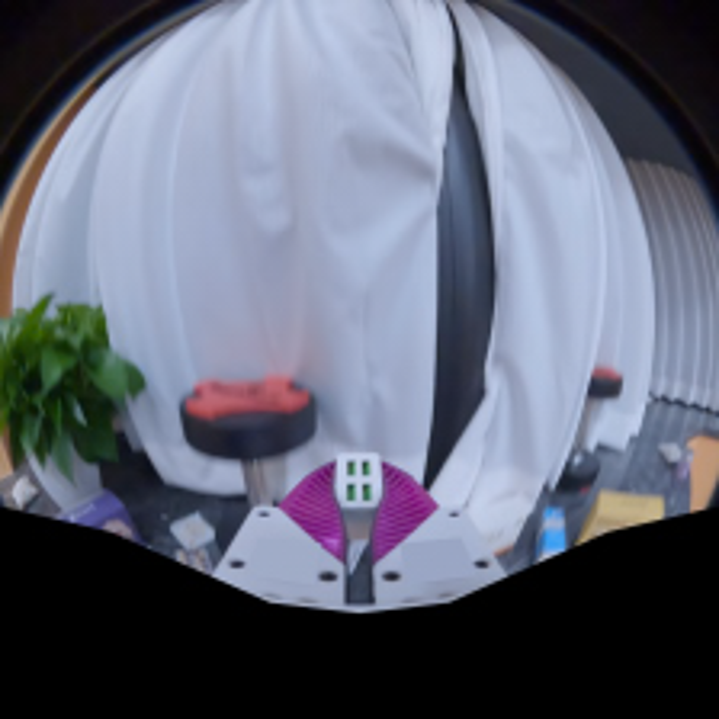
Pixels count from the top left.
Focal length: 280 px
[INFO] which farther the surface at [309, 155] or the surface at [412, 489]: The surface at [309, 155].
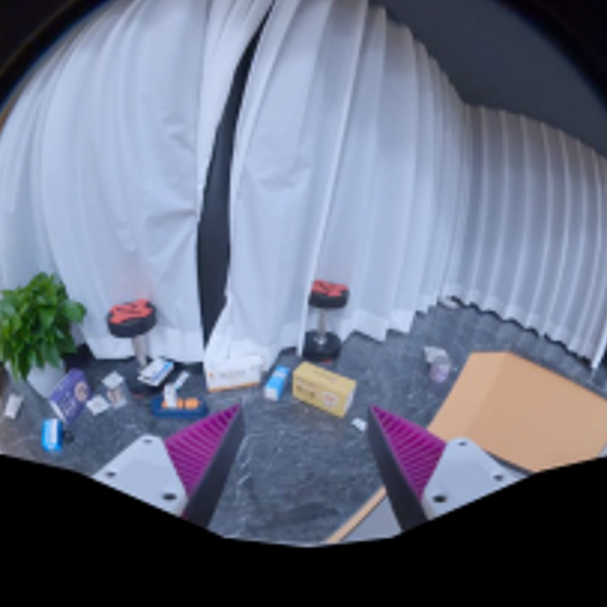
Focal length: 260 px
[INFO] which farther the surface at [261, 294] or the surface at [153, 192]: The surface at [261, 294].
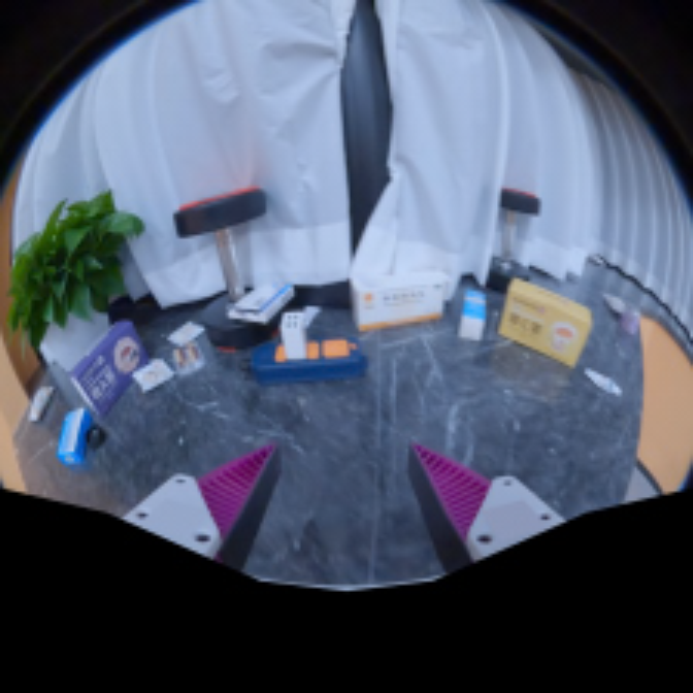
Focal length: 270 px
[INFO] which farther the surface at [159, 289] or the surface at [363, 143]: The surface at [159, 289].
